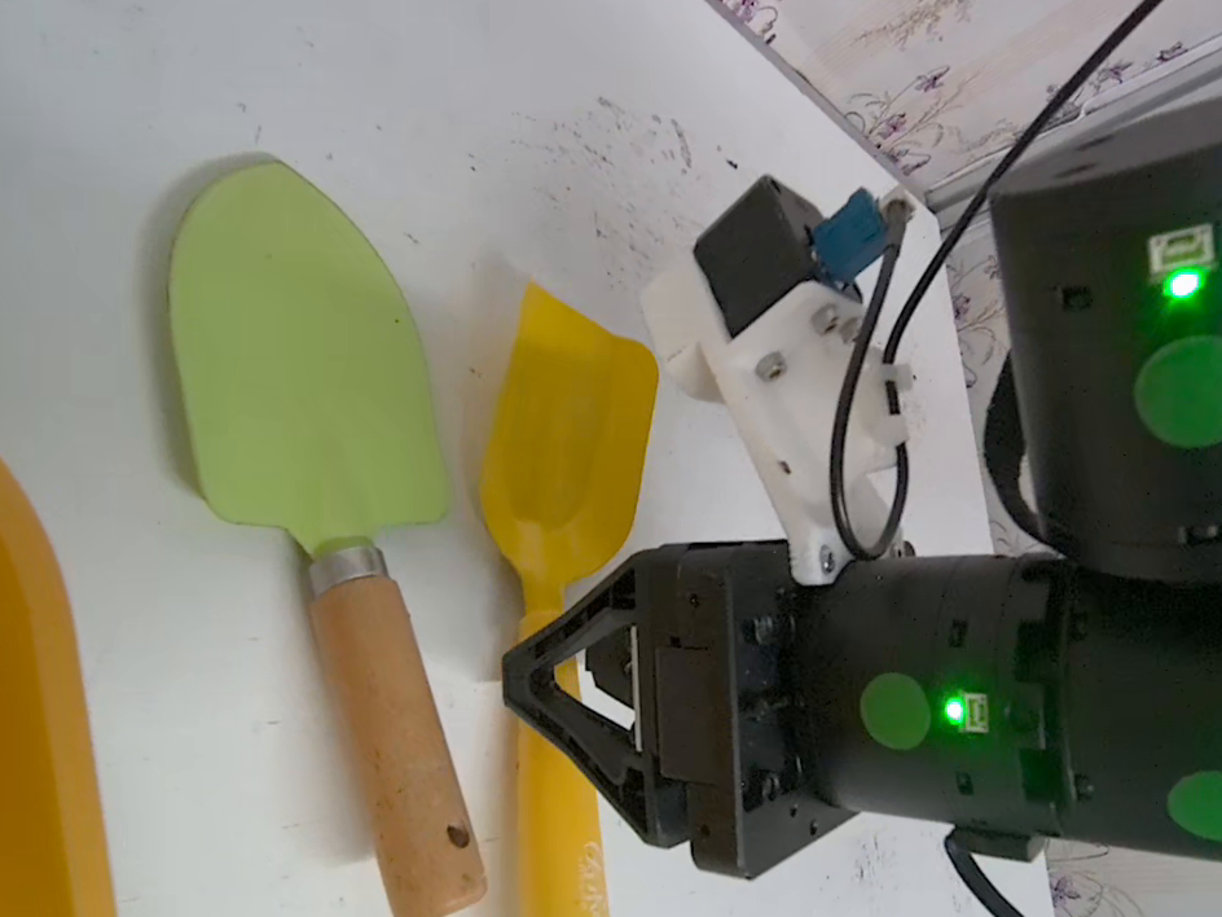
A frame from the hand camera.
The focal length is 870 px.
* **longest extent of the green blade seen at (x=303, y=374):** 9.9 centimetres
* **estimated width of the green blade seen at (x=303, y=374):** 6.8 centimetres
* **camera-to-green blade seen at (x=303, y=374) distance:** 23.3 centimetres
